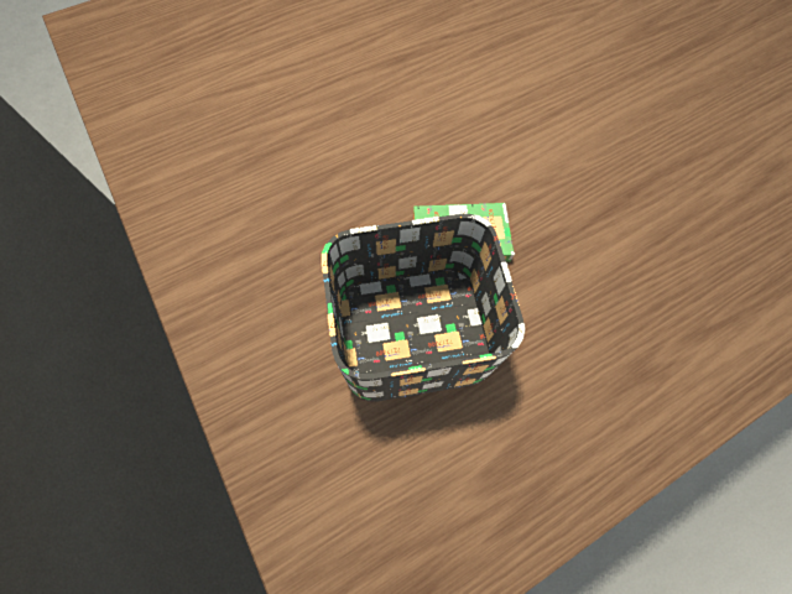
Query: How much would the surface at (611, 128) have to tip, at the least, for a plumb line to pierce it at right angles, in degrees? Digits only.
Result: 0
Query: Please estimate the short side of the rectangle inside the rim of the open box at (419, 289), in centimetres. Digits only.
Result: 13
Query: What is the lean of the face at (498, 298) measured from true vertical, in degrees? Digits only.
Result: 0
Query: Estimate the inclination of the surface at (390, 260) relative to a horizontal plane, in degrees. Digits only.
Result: 90
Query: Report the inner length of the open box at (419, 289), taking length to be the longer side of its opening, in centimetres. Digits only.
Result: 16
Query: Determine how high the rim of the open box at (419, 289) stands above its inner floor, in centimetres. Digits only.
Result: 12
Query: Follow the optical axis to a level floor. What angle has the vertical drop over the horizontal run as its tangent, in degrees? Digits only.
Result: 68
